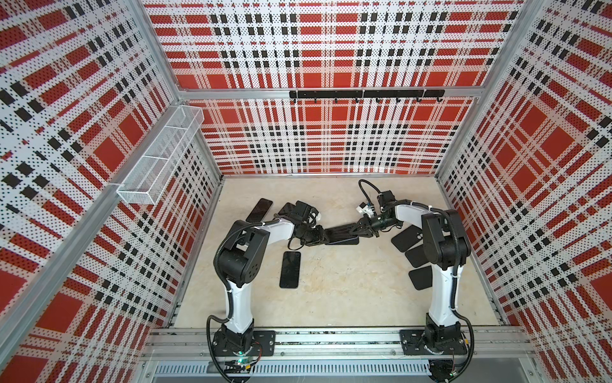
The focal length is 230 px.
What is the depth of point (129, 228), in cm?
69.6
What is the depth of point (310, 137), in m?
1.111
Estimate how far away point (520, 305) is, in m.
0.784
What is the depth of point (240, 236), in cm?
55.1
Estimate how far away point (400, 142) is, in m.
1.135
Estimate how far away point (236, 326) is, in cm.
62.0
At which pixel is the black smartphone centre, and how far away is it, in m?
(289, 278), 0.883 m
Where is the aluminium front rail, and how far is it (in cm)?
(322, 352), 74.2 cm
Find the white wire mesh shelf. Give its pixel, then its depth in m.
(144, 184), 0.692 m
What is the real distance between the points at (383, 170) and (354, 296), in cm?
69.8
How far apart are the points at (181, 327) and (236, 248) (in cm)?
47.1
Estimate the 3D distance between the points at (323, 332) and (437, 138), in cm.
96.9
